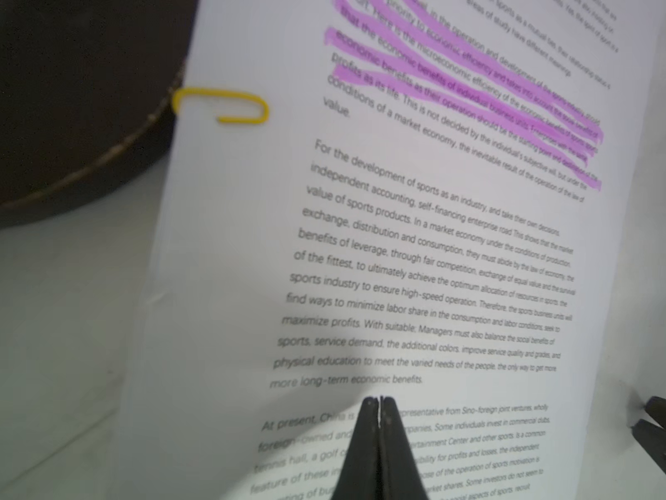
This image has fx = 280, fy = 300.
- Say the move that gets the fingers lined up with the yellow clip. Answer in a sentence.
- 3.9 centimetres to the left and 8.4 centimetres up should do it.
- Measured only along the gripper's pointing direction, how far away from the fingertips is the yellow clip? Tell me briefly.
- The yellow clip: 1.9 centimetres.
